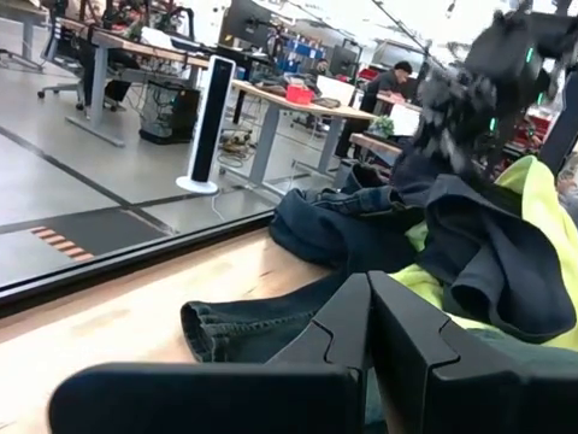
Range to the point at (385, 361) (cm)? roughly 8 centimeters
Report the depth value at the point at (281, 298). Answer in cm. roughly 45 centimeters
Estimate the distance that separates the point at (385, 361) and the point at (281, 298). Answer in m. roughly 0.37 meters
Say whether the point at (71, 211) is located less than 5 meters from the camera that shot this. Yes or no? yes
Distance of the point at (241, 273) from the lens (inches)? roughly 20 inches
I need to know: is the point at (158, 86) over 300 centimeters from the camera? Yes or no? yes
